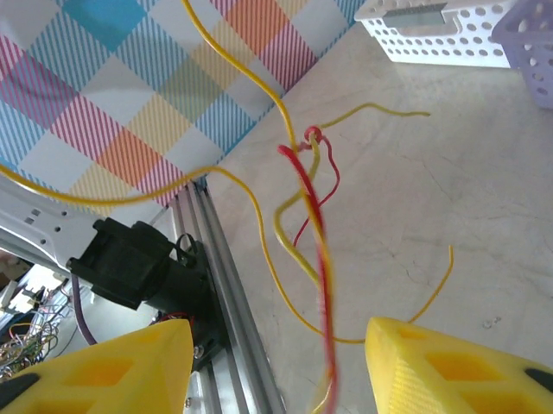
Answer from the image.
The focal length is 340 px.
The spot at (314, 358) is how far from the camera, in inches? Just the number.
11.2
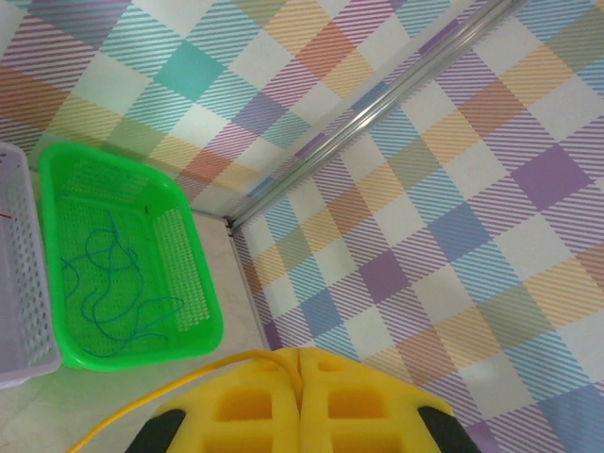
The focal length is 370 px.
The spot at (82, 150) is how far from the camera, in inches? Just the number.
23.8
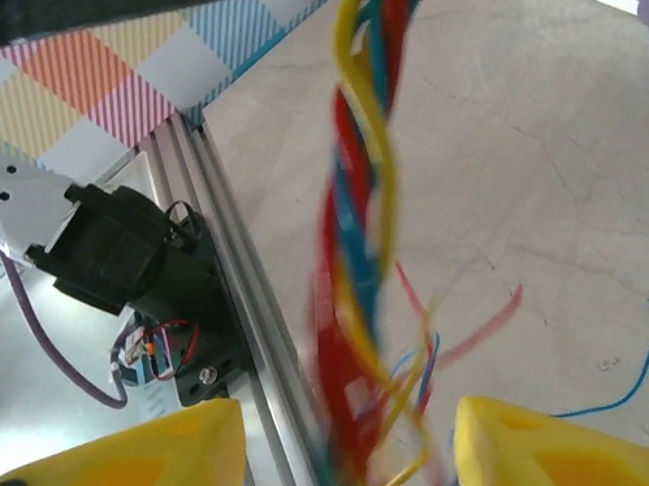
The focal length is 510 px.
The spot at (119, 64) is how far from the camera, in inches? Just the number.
24.3
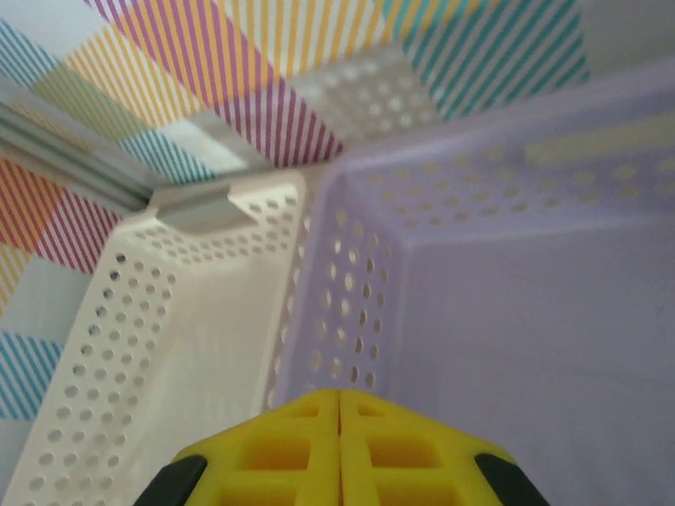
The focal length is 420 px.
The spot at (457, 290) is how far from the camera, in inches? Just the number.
9.0
